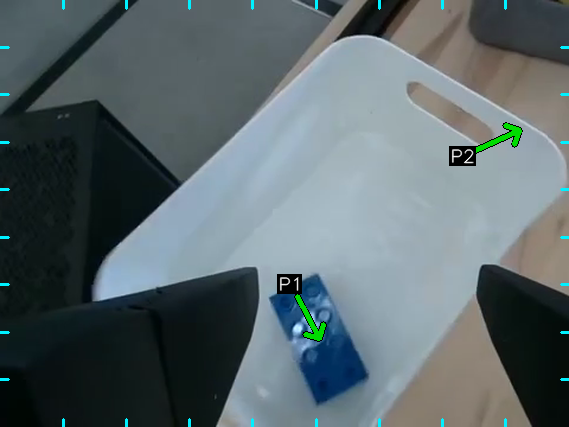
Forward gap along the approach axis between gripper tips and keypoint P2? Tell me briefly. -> Approximately 3.6 inches.
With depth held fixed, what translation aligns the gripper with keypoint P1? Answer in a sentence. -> Jog 0.7 inches left and 3.3 inches down.
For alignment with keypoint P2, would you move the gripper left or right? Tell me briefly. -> Hmm, right.
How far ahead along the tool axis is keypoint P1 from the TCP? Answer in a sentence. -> I'd say 3.3 inches.
